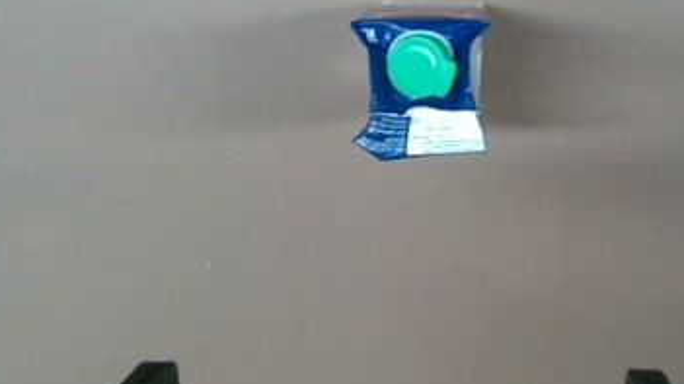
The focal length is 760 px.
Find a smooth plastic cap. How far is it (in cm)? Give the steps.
Pixel: (419, 57)
Opposite edges: (388, 65), (456, 65)
Span in the image = 456 - 388 = 68 px
Physical span ≈ 3.4 cm
Distance from the camera = focal length · physical span / span in the image = 760 · 3.4 / 68 = 38.0 cm
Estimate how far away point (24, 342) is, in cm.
62.3
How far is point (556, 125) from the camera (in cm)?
58.4
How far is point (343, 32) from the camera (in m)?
0.570
